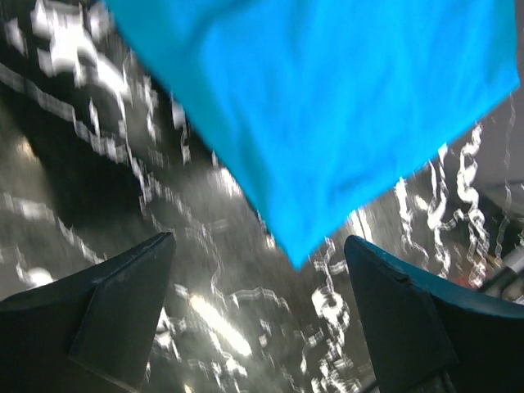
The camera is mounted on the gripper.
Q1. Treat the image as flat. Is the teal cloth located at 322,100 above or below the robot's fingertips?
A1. Above.

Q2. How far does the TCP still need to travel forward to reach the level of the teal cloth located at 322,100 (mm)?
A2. About 70 mm.

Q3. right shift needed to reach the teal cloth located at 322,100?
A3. Yes.

